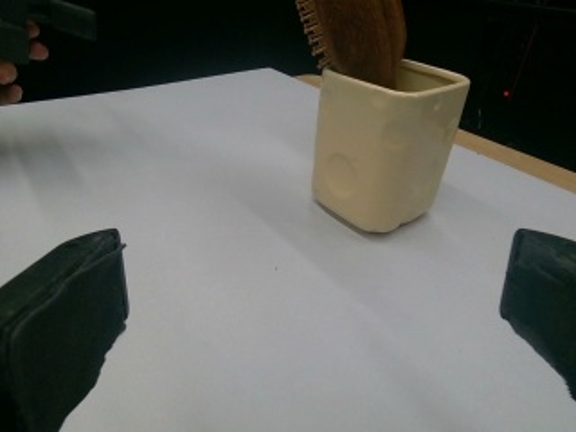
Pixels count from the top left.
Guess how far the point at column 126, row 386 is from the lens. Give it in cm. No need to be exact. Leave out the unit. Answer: 19
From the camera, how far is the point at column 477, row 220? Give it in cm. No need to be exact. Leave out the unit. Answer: 32
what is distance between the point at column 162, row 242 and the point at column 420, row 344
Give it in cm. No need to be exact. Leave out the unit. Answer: 18
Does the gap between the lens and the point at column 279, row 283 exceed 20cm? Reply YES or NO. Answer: YES
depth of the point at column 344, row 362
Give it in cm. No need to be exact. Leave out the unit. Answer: 21
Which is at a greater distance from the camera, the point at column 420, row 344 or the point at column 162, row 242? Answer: point at column 162, row 242
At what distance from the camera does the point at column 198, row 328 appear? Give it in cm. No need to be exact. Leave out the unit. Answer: 22
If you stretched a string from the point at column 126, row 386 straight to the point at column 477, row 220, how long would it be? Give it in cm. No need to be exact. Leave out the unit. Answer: 28
